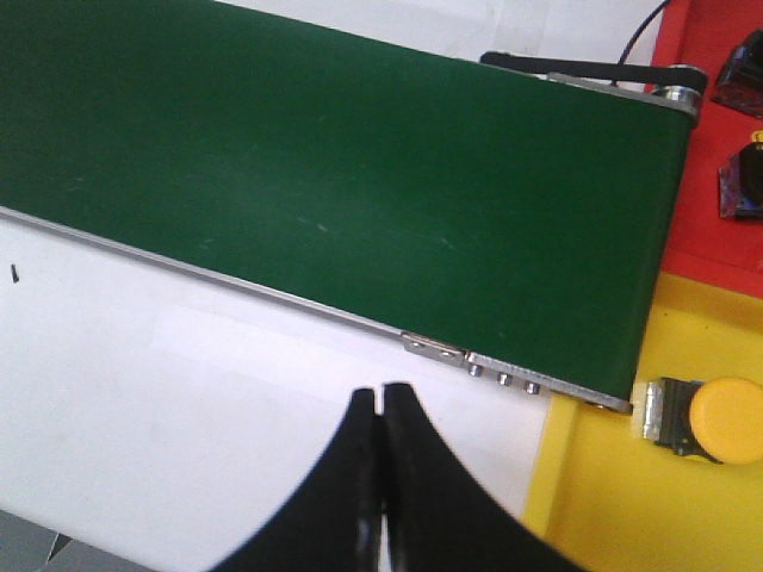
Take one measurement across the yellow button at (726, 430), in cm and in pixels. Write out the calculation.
Actual size ≈ 3.5 cm
Opposite edges: (726, 378), (726, 461)
Size in the image = 461 − 378 = 83 px
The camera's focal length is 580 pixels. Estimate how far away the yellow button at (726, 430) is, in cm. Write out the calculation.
Distance from the camera = focal length × actual size ÷ size in the image = 580 × 3.5 ÷ 83 = 24.5 cm
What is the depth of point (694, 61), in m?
0.372
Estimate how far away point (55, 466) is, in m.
0.357
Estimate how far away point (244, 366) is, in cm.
36.2
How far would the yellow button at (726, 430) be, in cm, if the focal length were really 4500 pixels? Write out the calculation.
Distance from the camera = focal length × actual size ÷ size in the image = 4500 × 3.5 ÷ 83 = 189.8 cm
